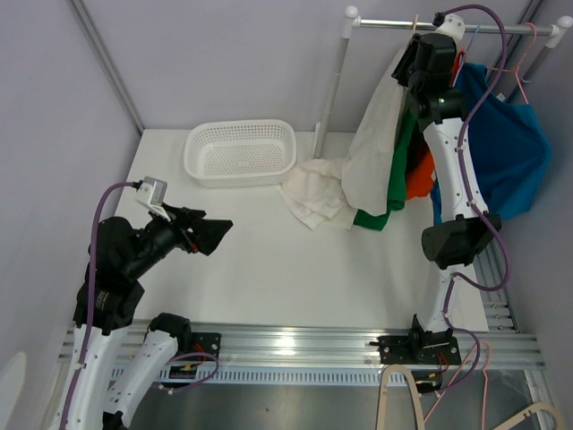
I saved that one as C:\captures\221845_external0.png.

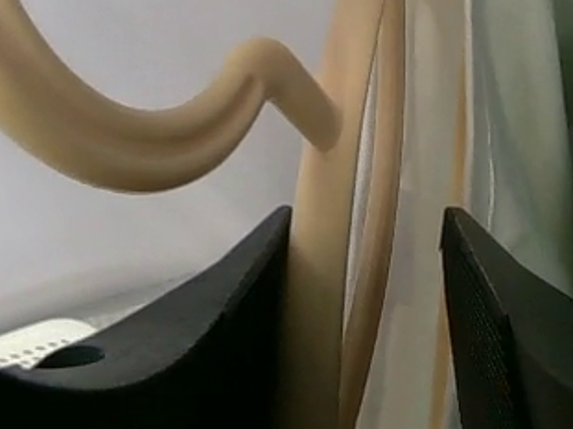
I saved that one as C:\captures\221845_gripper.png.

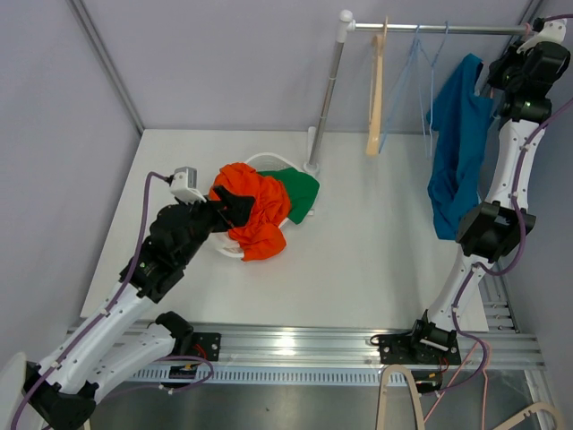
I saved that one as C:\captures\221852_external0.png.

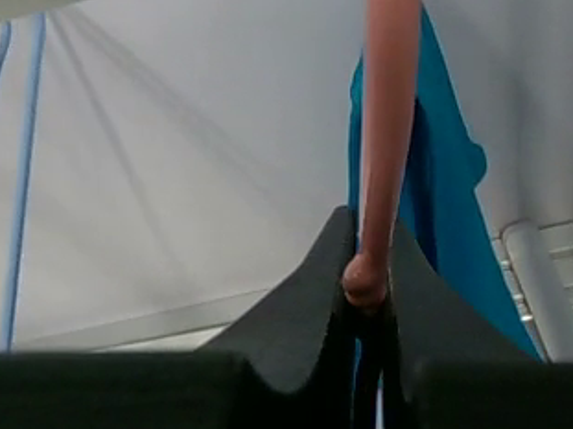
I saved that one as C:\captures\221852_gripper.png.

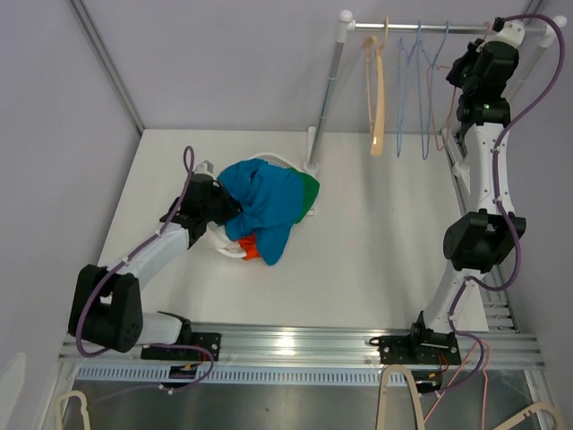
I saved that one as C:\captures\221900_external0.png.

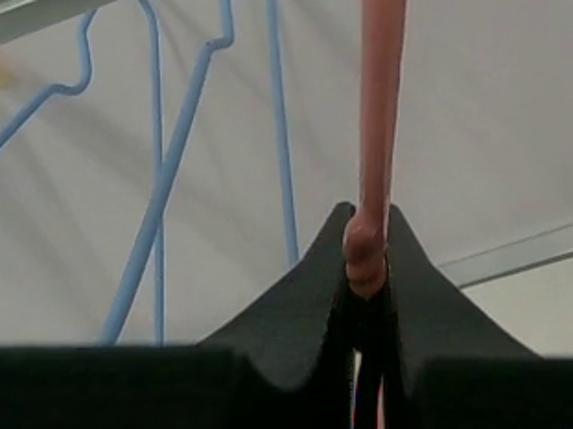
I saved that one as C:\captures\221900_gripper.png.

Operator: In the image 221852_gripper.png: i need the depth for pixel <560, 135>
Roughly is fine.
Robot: The photo places pixel <560, 135> at a depth of 45 cm.
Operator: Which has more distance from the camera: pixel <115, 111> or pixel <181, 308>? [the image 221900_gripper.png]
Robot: Between pixel <181, 308> and pixel <115, 111>, the object deeper in the scene is pixel <181, 308>.
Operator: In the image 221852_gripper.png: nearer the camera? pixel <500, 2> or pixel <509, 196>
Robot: In the depth comparison of pixel <500, 2> and pixel <509, 196>, the closer one is pixel <500, 2>.
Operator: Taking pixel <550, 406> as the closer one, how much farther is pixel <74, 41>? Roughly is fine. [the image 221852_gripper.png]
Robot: The extra depth of pixel <74, 41> over pixel <550, 406> is 32 cm.
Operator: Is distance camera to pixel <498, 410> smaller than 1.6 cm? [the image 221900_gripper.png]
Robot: No.
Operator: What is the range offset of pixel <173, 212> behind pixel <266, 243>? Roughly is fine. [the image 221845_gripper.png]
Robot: Pixel <173, 212> is farther from the camera than pixel <266, 243> by 45 cm.
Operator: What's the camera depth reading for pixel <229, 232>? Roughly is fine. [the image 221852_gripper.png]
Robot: Pixel <229, 232> is at a depth of 52 cm.
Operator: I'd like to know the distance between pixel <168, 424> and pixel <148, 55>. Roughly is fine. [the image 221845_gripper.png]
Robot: From pixel <168, 424> to pixel <148, 55> it is 36 cm.
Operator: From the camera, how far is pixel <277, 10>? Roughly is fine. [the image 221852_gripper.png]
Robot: The distance between the camera and pixel <277, 10> comes out to 34 cm.
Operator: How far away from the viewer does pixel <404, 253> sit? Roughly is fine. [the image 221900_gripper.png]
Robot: Pixel <404, 253> lies at roughly 12 cm from the camera.
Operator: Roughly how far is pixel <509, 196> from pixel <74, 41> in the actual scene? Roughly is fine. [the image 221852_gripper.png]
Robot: The straight-line distance between pixel <509, 196> and pixel <74, 41> is 32 cm.
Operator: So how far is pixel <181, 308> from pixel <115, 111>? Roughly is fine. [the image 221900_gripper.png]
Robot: A straight line from pixel <181, 308> to pixel <115, 111> would be 23 cm long.
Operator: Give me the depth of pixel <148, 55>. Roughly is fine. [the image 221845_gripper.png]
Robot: Pixel <148, 55> is at a depth of 41 cm.
